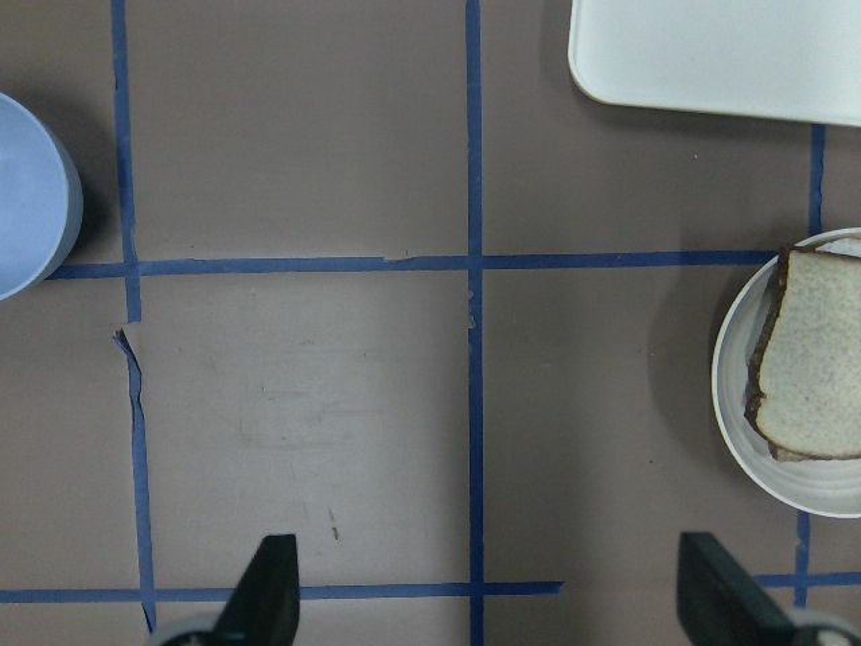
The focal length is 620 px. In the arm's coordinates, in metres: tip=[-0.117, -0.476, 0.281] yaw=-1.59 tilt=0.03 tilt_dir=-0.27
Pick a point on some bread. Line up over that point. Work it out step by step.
Bread: pixel (805, 362)
Spot straight below the gripper: (448, 375)
Error right in the image ≈ 0.239 m
Error up in the image ≈ 0.012 m
Image right, in the arm's axes = (cos(yaw), sin(yaw)) = (cos(-1.59), sin(-1.59)) = (-0.019, -1.000)
Image up, in the arm's axes = (-sin(yaw), cos(yaw)) = (1.000, -0.019)
Move = error right · image right + error up · image up = 0.239 · (-0.019, -1.000) + 0.012 · (1.000, -0.019) = (0.007, -0.239) m
Goal = tip + move = (-0.117, -0.476) + (0.007, -0.239) = (-0.110, -0.715) m
Length of the move = √(0.007² + (-0.239)²) = 0.239 m
Lined up before the move (within 0.02 m)? 0.239 ≥ 0.02, so no
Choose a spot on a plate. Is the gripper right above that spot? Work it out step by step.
Plate: pixel (824, 487)
Spot straight below the gripper: (448, 375)
Error right in the image ≈ 0.272 m
Error up in the image ≈ -0.084 m
Image right, in the arm's axes = (cos(yaw), sin(yaw)) = (cos(-1.59), sin(-1.59)) = (-0.019, -1.000)
Image up, in the arm's axes = (-sin(yaw), cos(yaw)) = (1.000, -0.019)
Move = error right · image right + error up · image up = 0.272 · (-0.019, -1.000) + (-0.084) · (1.000, -0.019) = (-0.089, -0.270) m
Goal = tip + move = (-0.117, -0.476) + (-0.089, -0.270) = (-0.206, -0.746) m
Length of the move = √((-0.089)² + (-0.270)²) = 0.284 m
Lined up (within 0.02 m)? 0.284 ≥ 0.02, so no
